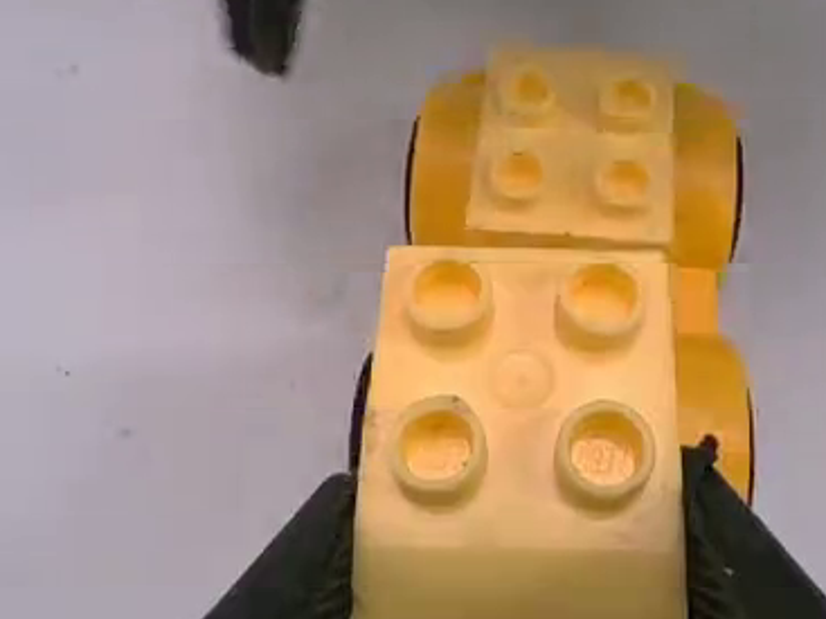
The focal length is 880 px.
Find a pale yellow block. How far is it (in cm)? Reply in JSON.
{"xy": [521, 590], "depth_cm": 8.1}
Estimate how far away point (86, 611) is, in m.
0.143
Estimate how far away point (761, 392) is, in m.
0.160
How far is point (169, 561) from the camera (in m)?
0.147
